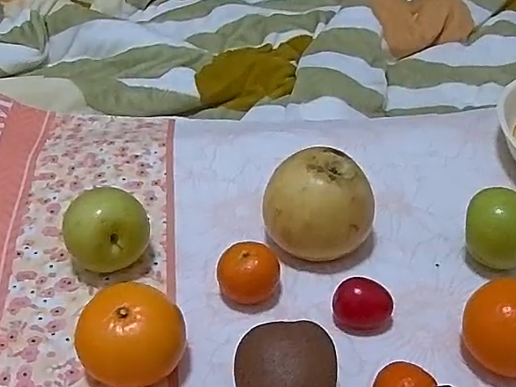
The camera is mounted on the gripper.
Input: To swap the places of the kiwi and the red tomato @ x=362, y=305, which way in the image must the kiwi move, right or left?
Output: Right
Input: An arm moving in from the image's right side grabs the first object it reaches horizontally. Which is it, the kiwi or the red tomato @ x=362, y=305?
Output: The red tomato
